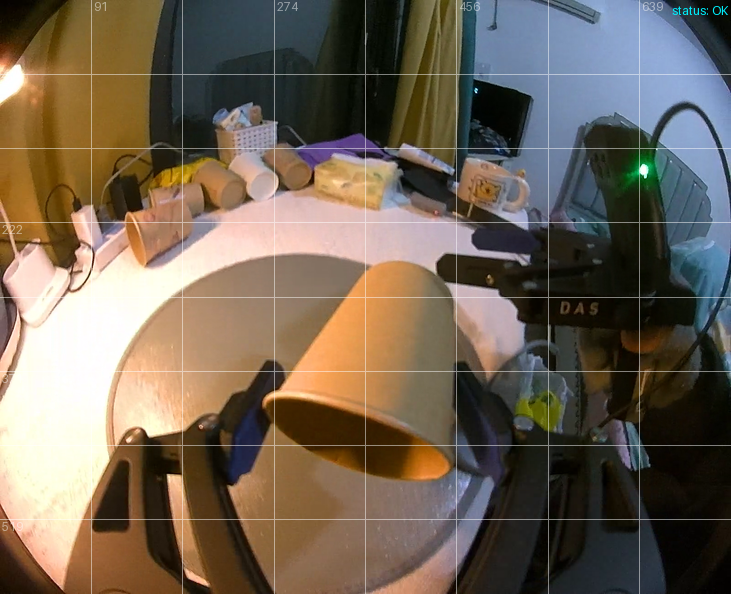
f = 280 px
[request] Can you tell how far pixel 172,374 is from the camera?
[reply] 7.0in.
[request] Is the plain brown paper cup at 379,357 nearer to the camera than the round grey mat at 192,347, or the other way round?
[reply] The plain brown paper cup.
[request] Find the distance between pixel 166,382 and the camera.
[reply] 6.8in.
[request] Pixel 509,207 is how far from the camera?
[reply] 19.0in.
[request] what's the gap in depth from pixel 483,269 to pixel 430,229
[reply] 9.6in.
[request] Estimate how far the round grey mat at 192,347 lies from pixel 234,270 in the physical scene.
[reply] 4.2in.
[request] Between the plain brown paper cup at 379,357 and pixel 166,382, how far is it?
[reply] 7.4in.
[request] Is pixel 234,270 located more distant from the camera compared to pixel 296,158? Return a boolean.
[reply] False
